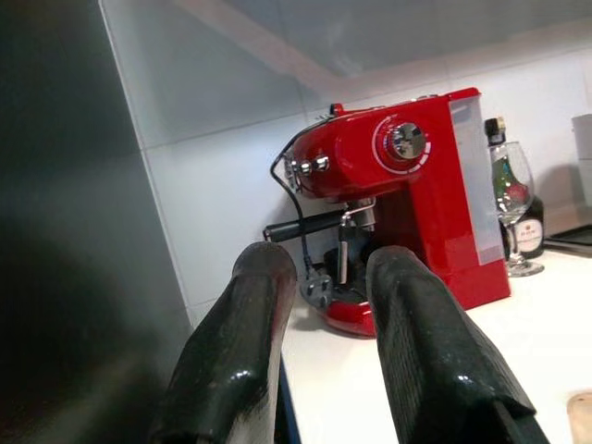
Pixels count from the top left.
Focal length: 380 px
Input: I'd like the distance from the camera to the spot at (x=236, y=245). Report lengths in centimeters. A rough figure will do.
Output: About 68 cm.
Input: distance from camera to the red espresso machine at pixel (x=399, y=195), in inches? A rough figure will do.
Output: About 20 in.
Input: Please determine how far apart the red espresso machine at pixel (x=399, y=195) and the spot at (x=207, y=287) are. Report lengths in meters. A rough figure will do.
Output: About 0.38 m.
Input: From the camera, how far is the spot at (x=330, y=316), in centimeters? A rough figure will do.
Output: About 52 cm.
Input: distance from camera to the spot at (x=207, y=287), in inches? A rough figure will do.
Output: About 27 in.
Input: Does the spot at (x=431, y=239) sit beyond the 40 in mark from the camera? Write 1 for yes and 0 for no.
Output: 0
